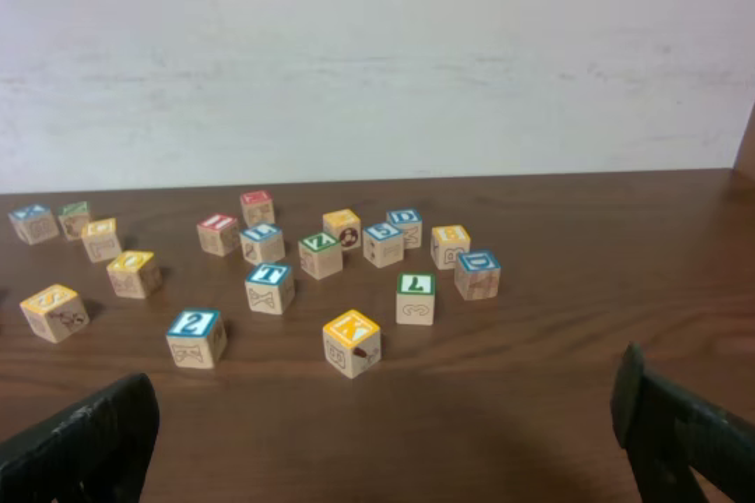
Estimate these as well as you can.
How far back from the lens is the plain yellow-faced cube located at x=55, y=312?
It's 0.342 m away.

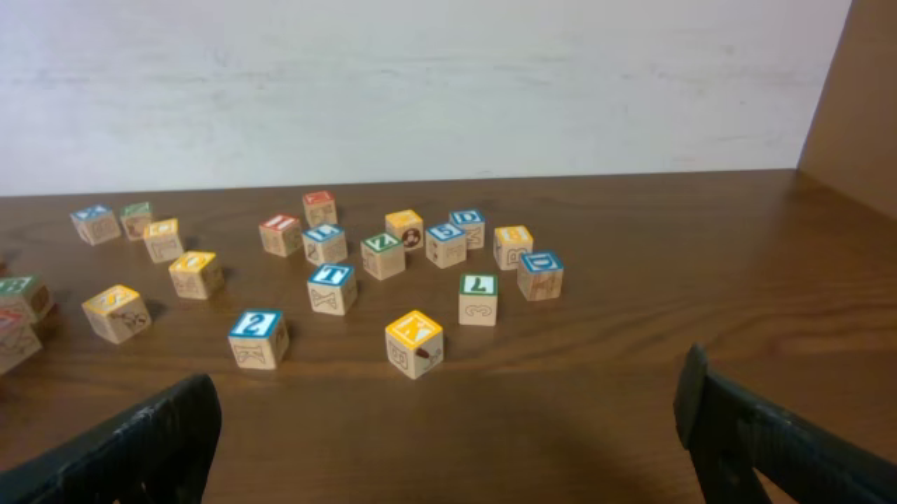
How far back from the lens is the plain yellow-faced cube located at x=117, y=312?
It's 0.342 m away.

